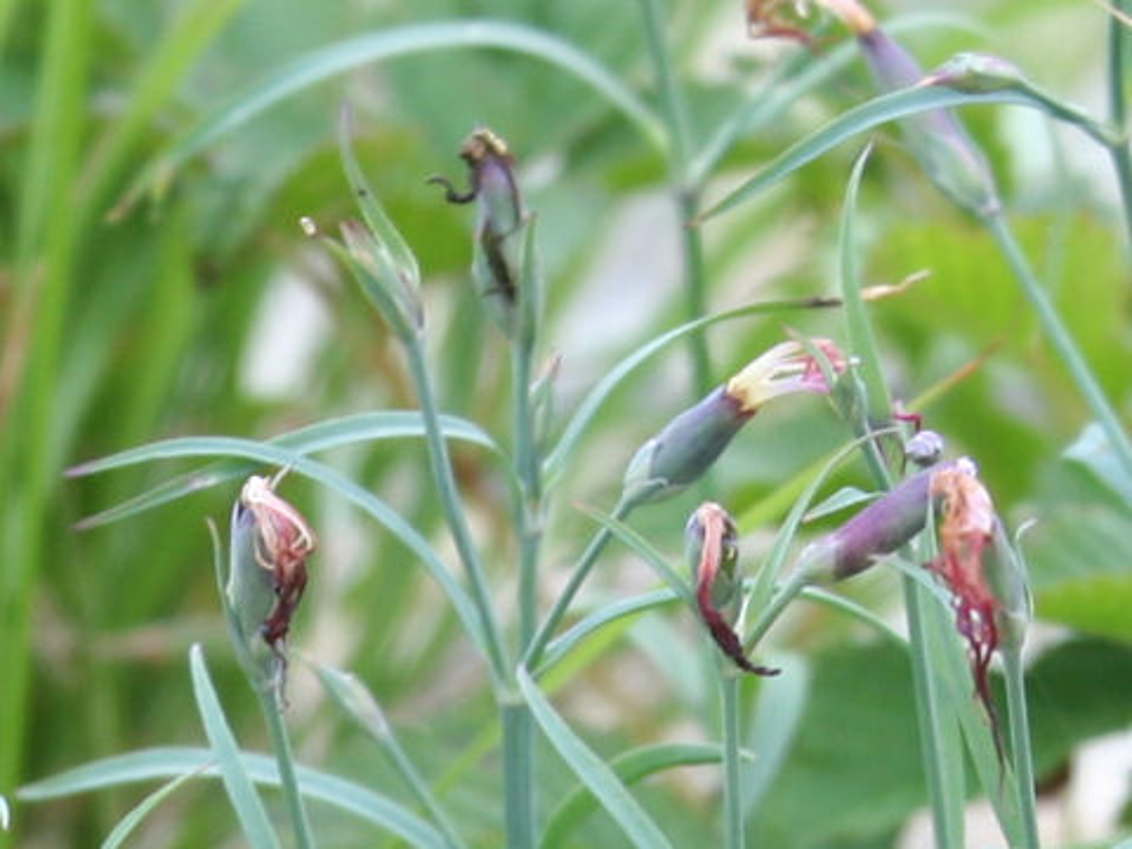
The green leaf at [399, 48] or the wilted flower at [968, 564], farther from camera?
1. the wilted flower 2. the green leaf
2
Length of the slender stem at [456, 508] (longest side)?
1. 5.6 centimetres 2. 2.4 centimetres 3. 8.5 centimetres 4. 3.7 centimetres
4
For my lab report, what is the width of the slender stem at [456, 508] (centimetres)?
0.2 centimetres
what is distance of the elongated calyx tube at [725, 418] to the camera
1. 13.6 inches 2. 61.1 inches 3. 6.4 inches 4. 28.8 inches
1
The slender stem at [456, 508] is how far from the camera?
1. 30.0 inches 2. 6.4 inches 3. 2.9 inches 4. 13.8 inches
4
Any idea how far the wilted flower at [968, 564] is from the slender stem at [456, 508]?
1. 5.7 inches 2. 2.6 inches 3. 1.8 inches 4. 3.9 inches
2
